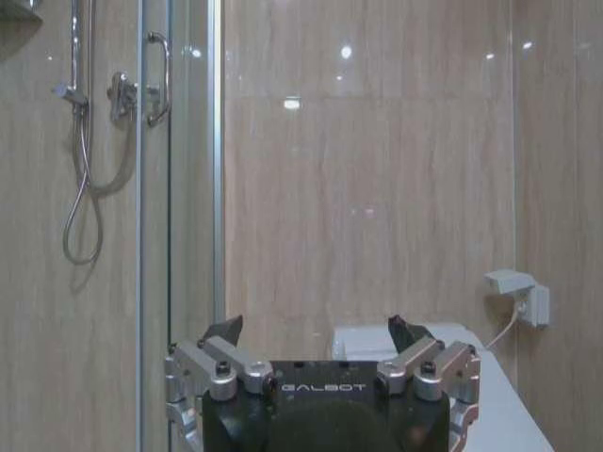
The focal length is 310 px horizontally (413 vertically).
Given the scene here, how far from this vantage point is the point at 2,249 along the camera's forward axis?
994mm

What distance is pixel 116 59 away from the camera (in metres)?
1.01

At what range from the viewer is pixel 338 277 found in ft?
3.51

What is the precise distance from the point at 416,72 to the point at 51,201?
1303mm

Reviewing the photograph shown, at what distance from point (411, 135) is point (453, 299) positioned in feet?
1.52

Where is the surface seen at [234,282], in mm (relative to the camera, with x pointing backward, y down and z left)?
(-1074, 124, 246)

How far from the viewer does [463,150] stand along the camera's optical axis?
1088 mm

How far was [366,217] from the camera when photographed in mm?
1079

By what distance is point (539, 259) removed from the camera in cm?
97.6

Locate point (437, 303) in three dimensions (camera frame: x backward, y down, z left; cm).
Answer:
(-106.4, 18.0, -46.8)

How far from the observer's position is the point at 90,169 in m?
1.00

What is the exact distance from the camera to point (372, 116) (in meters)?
1.10

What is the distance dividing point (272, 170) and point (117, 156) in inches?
20.30

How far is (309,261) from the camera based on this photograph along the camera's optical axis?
3.523 feet

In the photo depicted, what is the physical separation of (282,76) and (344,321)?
2.282ft

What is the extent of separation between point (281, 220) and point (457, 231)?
62.5 cm

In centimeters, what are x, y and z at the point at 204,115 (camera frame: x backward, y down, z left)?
(-104.5, -30.9, 34.2)

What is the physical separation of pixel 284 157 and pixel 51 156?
775mm
